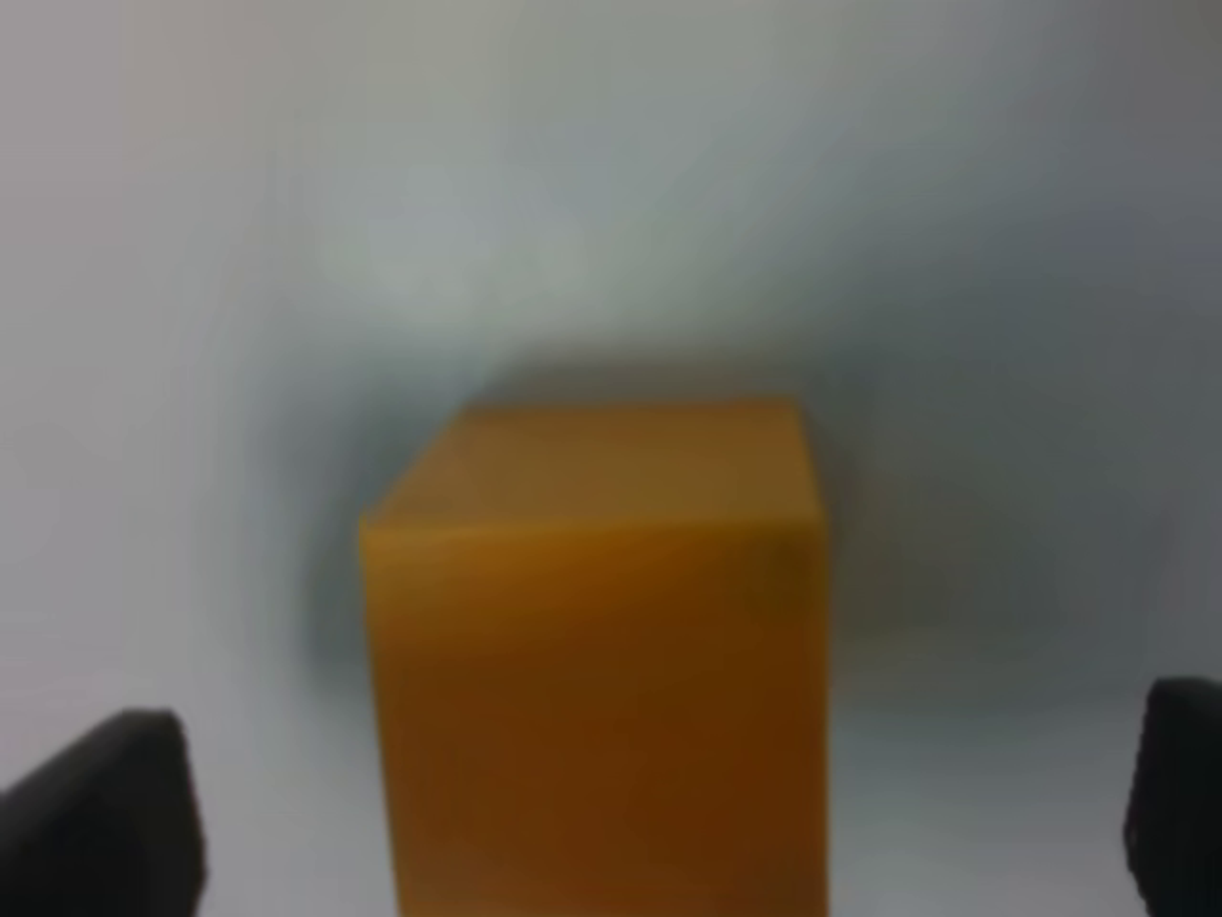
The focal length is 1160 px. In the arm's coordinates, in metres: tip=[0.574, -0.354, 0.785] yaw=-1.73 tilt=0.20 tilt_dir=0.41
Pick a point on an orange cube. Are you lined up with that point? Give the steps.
Orange cube: at (602, 652)
Going straight down, the gripper lands at: (639, 749)
Offset right in the image ≈ -0.003 m
Offset up in the image ≈ 0.019 m
Image right, in the arm's axes = (cos(yaw), sin(yaw)) = (cos(-1.73), sin(-1.73)) = (-0.159, -0.987)
Image up, in the arm's axes = (-sin(yaw), cos(yaw)) = (0.987, -0.159)
Move = offset right × image right + offset up × image up = -0.003 × (-0.159, -0.987) + 0.019 × (0.987, -0.159) = (0.019, 0.000) m
Goal = tip + move = (0.574, -0.354) + (0.019, 0.000) = (0.593, -0.354) m
Distance to move = √(0.019² + 0.000²) = 0.019 m
Lined up (within 0.02 m)? 0.019 < 0.02, so yes
